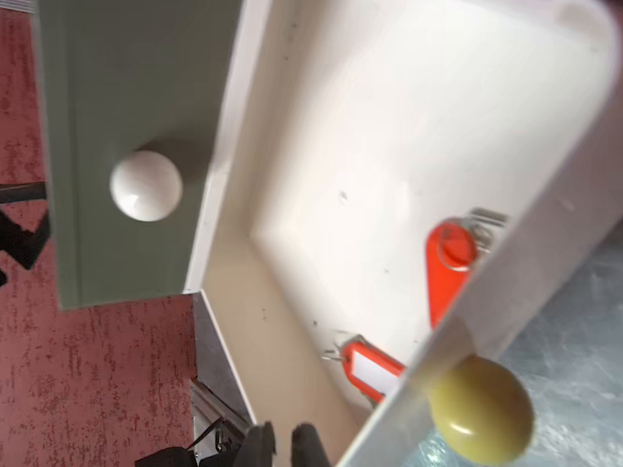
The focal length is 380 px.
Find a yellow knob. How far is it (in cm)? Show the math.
Location: (480, 404)
Edge pixels: (447, 442), (521, 385)
Size in the image = sqrt((521 - 447)^2 + (442 - 385)^2) = 93 px
True size ≈ 2.7 cm
Depth = focal length * true size / size in the image = 380 * 2.7 / 93 = 11.0 cm
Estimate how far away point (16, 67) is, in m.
0.72
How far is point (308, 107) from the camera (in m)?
0.22
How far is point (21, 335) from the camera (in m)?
0.69
